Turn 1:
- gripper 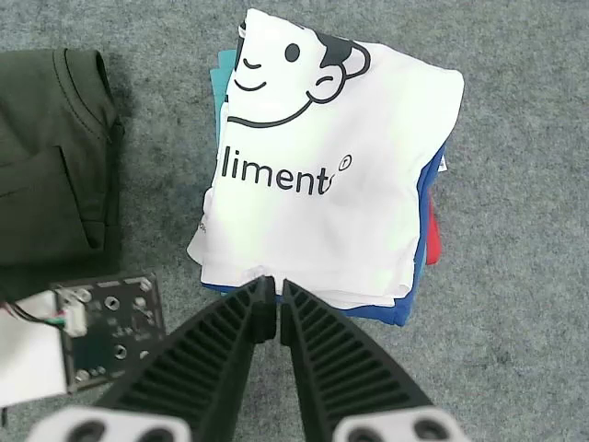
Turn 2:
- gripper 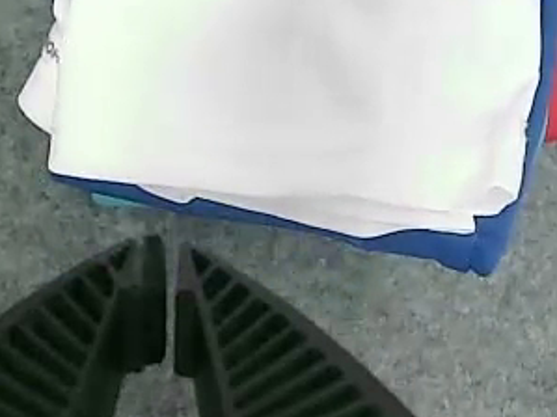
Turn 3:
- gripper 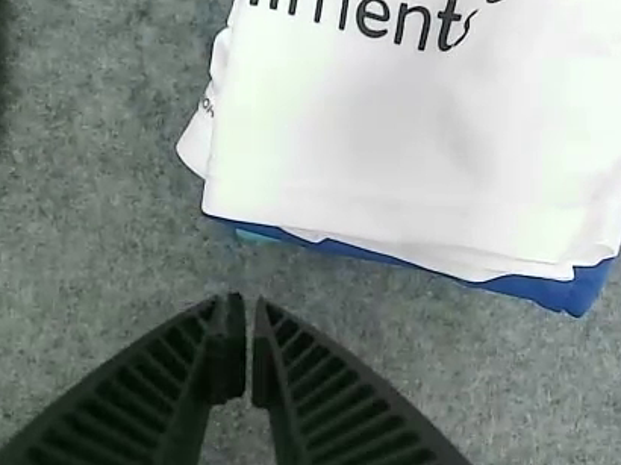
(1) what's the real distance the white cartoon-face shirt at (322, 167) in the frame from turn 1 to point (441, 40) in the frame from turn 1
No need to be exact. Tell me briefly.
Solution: My estimate is 0.20 m.
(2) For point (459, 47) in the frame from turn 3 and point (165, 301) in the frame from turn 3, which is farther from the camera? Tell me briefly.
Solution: Point (165, 301) in the frame from turn 3, I'd say.
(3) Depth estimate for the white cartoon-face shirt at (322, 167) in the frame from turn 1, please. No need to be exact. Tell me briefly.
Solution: 0.26 m, roughly.
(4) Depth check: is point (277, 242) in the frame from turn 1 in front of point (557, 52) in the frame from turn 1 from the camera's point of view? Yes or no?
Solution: yes
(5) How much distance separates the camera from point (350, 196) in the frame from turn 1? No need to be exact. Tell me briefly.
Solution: 0.25 m or so.
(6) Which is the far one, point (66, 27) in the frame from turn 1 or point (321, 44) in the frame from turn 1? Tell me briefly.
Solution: My answer is point (66, 27) in the frame from turn 1.
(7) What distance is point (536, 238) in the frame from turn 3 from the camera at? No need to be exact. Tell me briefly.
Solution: Maybe 0.21 m.
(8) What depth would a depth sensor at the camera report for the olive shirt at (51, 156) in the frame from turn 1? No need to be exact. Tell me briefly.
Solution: Roughly 0.27 m.
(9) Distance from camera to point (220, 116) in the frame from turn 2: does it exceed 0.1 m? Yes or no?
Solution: yes
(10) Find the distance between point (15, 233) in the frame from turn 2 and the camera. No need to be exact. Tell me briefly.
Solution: I'd estimate 0.27 m.
